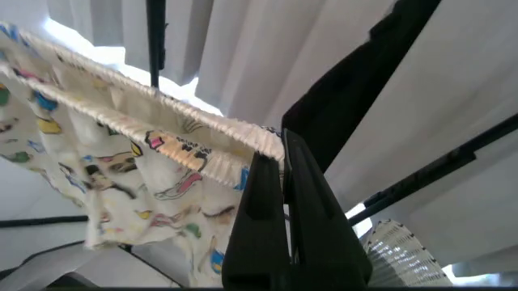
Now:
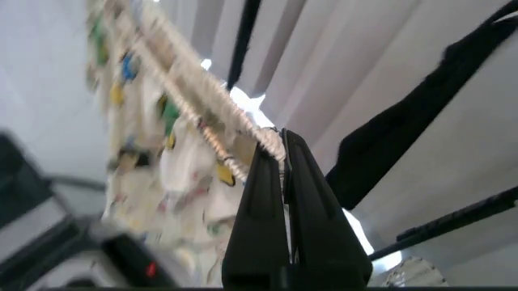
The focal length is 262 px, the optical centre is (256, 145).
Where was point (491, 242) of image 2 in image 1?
[440, 180]
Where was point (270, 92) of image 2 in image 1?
[203, 78]
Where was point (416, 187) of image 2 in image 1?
[368, 145]
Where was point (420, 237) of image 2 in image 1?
[386, 201]
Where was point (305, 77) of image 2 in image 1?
[236, 53]
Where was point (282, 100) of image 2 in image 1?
[218, 82]
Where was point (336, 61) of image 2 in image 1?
[265, 30]
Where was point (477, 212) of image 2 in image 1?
[438, 168]
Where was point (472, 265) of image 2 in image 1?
[426, 204]
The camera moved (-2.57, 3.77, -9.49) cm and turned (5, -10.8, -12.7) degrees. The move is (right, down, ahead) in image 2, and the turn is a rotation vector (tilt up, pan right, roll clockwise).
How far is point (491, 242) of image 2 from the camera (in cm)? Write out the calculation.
In image 1: (440, 180)
Lens distortion: too large to triangulate
Depth ≈ 90.1 cm
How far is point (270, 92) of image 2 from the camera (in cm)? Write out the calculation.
In image 1: (203, 78)
Lens distortion: small
With the camera's turn undone = (203, 78) rotated by (-5, 10.8, 12.7) degrees = (266, 98)
Disparity in y = 98 - 92 = 6 px, too small to triangulate
Depth ≈ 136.9 cm
